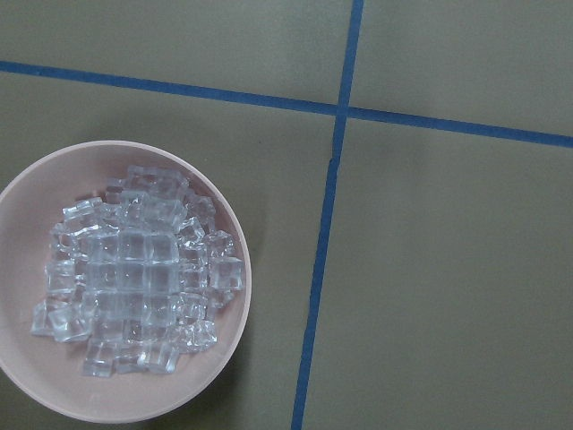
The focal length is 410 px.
Input: Tell me the distance between pixel <200, 110> and pixel <190, 134>. (Unit: millimetres)
Output: 24 mm
Input: Depth reading at pixel <201, 285>? (Unit: millimetres)
Output: 338 mm
Input: What distance separates pixel <321, 103> from the camera? (Unit: millimetres)
Output: 386 mm
